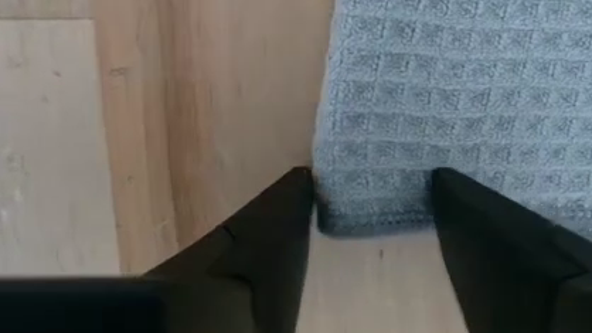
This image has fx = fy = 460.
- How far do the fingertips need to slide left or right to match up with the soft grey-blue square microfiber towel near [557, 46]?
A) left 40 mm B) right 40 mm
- B
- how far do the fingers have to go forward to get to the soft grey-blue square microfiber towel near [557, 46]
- 5 mm
